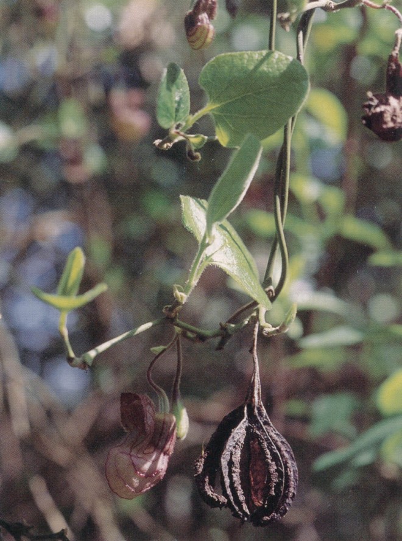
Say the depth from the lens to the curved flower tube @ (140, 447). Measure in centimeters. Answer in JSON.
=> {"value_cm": 30.0}
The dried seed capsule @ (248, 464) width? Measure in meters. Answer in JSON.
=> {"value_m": 0.029}
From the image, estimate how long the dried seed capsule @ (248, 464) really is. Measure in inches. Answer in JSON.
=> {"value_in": 2.0}
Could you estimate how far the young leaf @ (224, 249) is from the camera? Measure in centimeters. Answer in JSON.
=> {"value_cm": 29.6}
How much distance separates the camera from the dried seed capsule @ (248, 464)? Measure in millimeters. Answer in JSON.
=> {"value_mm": 292}
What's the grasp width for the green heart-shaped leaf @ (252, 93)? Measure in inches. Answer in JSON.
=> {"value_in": 1.2}
